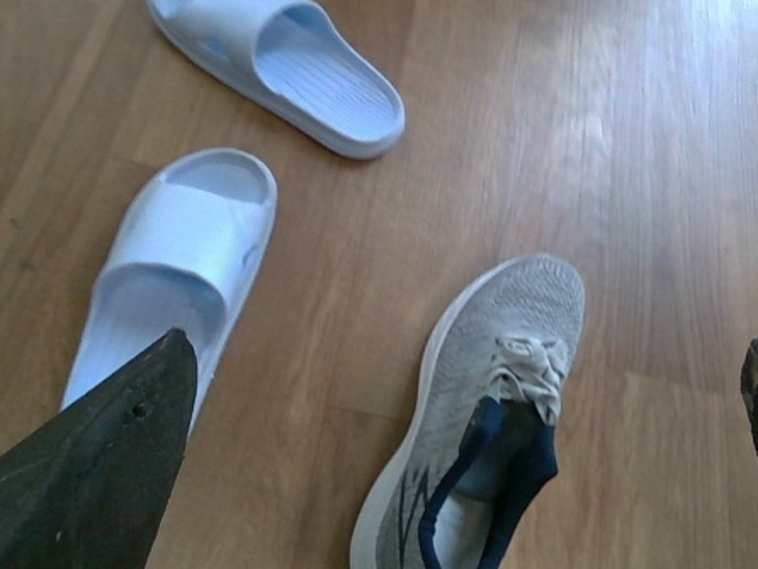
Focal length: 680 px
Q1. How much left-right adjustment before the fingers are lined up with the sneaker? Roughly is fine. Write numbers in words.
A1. Right by four centimetres.

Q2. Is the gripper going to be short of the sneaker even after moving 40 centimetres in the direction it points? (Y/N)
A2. N.

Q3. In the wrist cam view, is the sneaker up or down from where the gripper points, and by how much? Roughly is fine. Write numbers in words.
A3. Down by twenty-three centimetres.

